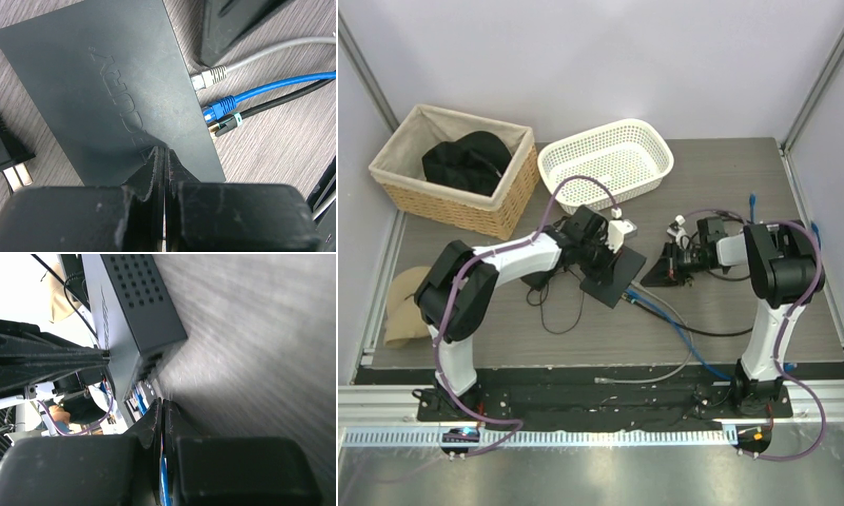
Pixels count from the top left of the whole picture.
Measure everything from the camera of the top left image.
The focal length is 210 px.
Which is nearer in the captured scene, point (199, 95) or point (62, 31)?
point (62, 31)

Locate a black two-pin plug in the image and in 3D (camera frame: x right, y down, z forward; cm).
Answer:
(12, 157), at (-10.3, 2.1, 13.6)

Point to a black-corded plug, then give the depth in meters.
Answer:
[225,123], 0.168 meters

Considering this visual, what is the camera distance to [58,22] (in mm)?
120

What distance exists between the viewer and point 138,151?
0.484ft

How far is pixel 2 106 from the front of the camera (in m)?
0.141

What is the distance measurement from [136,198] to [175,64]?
4.55 inches

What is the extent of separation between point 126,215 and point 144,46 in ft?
0.393

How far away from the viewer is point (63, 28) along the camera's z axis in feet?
0.397

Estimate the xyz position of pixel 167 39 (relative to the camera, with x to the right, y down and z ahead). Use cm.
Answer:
(-0.1, -5.6, 13.5)

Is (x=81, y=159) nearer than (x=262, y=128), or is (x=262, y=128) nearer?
(x=81, y=159)

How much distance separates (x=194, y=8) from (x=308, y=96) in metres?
0.146

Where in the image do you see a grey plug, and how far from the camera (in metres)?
(209,76), 0.168 metres

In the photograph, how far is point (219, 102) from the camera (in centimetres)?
16.8

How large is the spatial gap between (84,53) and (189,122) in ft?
0.271

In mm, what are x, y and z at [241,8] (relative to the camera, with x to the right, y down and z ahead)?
(47, -76, 132)

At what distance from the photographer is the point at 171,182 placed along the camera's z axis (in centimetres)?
8.3

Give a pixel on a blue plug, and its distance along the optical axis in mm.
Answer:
(217,106), 166 mm

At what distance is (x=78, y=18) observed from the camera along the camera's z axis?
121mm

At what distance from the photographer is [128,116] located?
14.0cm
